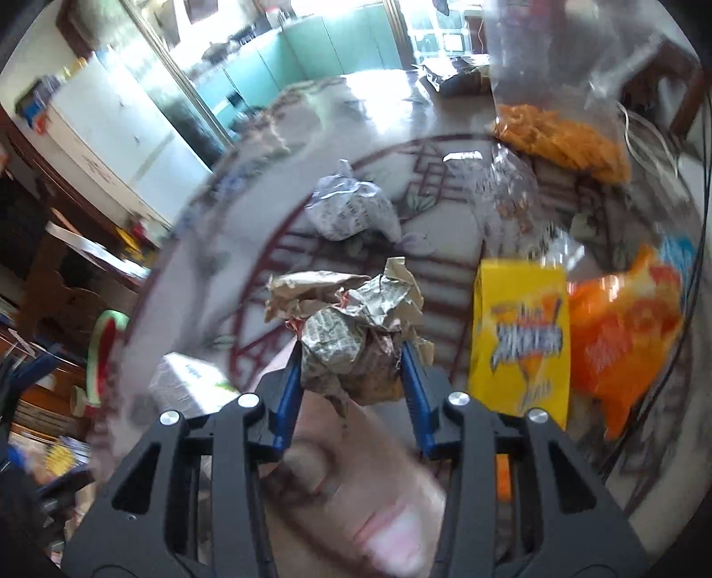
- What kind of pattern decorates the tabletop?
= Dark reddish lattice lines with floral motifs
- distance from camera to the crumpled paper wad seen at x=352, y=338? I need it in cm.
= 9.7
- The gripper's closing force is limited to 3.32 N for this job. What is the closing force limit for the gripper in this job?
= The closing force limit is 3.32 N.
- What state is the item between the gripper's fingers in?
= Crumpled up
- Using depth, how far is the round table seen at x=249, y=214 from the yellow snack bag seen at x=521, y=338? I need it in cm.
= 29.7
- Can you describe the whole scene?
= A dark gripper with blue fingertips holds a wad of printed paper above a cluttered, patterned table. Around it are a yellow box, an orange packet, clear plastic packaging and other crumpled scraps. A white fridge and pale green cabinets can be seen in the background.
